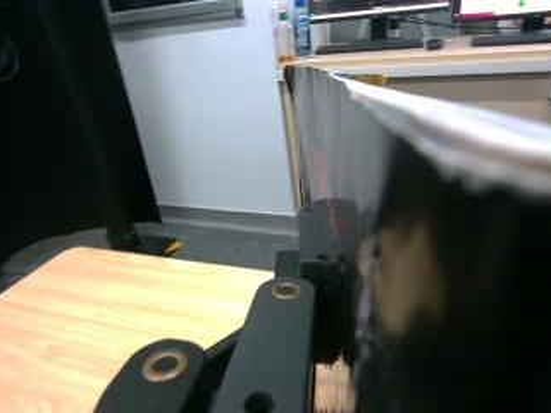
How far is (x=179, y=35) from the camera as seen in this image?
151.5 cm

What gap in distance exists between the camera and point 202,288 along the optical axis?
50.6 centimetres

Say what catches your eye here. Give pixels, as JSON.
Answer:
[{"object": "book", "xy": [493, 258]}]

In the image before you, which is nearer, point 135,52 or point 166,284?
point 166,284

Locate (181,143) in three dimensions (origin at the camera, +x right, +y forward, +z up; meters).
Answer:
(-0.428, 1.766, 0.290)

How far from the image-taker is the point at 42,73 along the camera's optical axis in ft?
4.939

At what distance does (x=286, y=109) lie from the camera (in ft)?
4.815

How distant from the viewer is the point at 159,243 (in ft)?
5.804

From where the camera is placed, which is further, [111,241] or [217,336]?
[111,241]

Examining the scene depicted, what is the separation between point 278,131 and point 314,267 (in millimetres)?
1497

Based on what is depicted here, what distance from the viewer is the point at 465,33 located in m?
1.624

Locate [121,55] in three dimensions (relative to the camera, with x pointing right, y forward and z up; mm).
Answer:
(-658, 1659, 649)

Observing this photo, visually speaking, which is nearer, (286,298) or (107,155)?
(286,298)

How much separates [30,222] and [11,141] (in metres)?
0.332

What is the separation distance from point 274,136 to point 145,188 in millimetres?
658

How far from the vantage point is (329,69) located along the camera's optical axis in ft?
4.407

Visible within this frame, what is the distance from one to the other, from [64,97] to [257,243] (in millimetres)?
926

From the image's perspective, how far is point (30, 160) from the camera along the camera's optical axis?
155.1cm
